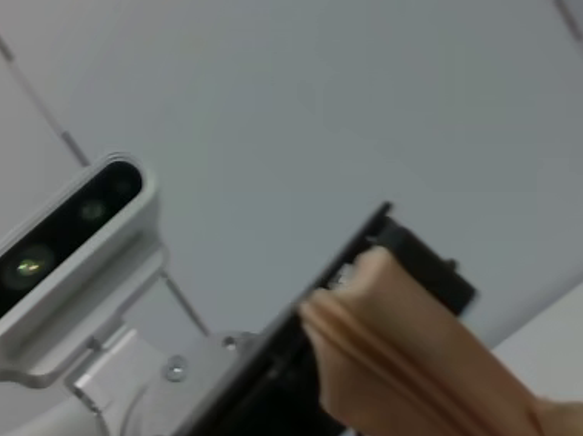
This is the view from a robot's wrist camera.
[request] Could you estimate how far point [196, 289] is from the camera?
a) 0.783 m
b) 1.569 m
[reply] a
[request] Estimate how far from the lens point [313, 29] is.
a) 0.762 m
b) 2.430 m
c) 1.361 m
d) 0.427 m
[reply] a
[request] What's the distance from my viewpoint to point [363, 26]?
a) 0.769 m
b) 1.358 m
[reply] a
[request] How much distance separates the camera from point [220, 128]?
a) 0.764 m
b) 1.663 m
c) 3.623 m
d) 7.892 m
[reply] a
